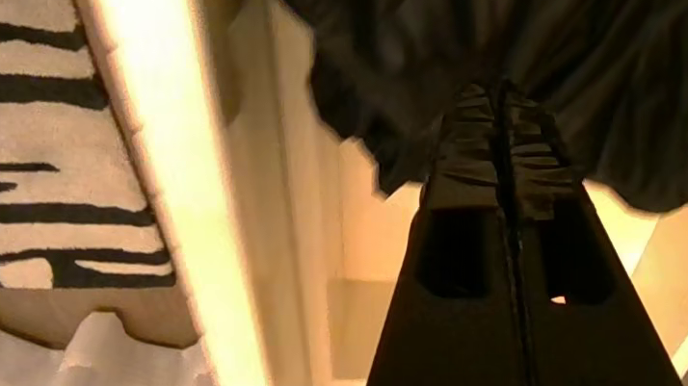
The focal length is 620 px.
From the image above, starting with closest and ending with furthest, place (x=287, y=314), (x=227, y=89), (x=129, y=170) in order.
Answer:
1. (x=227, y=89)
2. (x=287, y=314)
3. (x=129, y=170)

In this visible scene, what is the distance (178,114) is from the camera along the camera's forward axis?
16.2 cm

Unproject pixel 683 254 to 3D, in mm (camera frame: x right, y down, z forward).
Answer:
(173, 32, 300)

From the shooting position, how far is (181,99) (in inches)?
6.30

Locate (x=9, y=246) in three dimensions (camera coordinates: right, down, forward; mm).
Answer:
(-406, 63, 843)

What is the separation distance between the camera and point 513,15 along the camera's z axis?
0.557 ft

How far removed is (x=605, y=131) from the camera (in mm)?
187

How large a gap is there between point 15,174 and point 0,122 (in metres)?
0.075

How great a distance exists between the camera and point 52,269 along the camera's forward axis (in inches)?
34.56

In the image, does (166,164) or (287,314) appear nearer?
(166,164)

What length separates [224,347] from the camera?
22.2 cm

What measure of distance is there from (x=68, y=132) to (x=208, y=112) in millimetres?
606

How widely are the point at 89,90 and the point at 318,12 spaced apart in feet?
1.828

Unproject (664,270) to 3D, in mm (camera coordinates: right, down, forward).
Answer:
(173, 43, 321)

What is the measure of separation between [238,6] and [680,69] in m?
0.130

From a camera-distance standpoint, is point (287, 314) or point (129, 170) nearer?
point (287, 314)

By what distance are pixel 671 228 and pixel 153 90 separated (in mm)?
270

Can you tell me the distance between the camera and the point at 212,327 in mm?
216

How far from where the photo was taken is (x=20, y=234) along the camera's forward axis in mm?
826

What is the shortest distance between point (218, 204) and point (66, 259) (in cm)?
75.3

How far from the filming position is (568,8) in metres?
0.167

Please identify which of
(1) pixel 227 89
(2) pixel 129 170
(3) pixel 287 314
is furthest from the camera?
(2) pixel 129 170

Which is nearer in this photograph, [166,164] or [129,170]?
[166,164]
